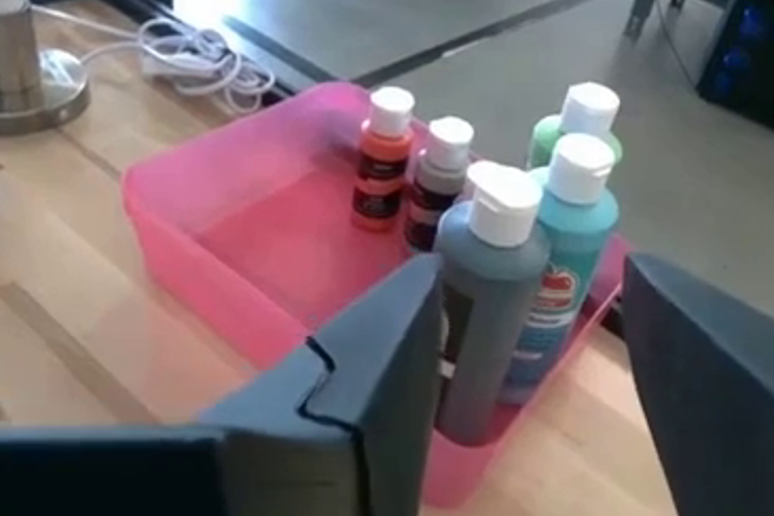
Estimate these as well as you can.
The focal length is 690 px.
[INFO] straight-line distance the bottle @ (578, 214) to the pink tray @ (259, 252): 228 millimeters
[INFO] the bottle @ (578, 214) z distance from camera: 315 millimeters
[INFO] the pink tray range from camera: 442 millimeters
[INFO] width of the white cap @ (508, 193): 27 millimeters
